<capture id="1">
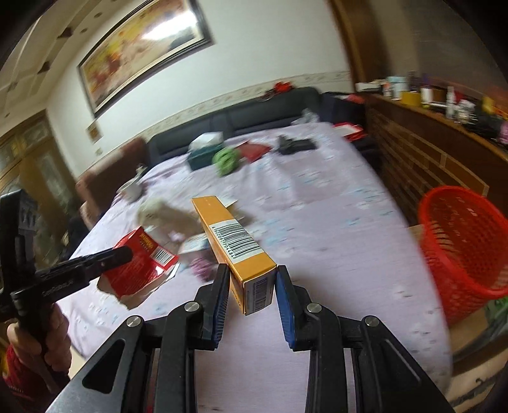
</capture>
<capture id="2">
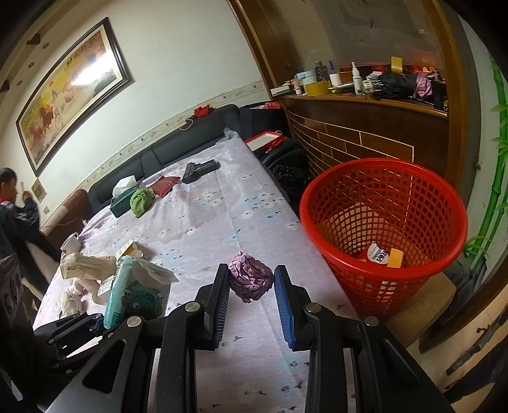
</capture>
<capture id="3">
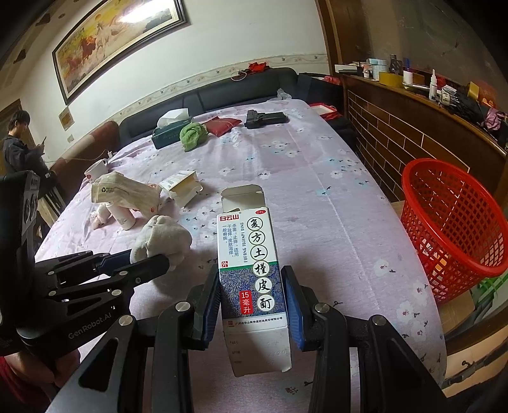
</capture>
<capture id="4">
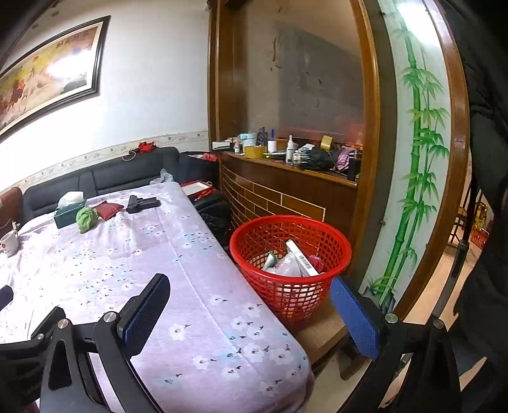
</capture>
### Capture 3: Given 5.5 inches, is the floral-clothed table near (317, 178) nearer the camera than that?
nope

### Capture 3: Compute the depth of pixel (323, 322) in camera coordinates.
2.7 inches

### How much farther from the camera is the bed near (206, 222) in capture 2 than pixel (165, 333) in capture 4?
5.5 inches

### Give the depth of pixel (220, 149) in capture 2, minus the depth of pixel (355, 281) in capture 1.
19.4 inches

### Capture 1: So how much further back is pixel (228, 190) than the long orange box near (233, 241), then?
12.8 inches

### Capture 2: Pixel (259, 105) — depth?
54.2 inches

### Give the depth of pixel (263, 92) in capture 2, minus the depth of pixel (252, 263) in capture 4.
44.5 inches

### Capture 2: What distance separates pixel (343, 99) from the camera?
18.8 inches

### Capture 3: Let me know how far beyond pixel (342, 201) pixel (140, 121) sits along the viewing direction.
49.3 inches

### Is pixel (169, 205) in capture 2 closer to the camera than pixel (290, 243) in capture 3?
nope

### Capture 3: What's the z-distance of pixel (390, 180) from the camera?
26.1 inches

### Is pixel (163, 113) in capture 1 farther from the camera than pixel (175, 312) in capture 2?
yep

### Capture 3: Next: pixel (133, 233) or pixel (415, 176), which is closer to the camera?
pixel (415, 176)

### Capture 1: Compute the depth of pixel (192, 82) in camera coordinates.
59.3 inches

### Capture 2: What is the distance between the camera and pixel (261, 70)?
47.4 inches

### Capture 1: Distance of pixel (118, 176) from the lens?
61.0 inches

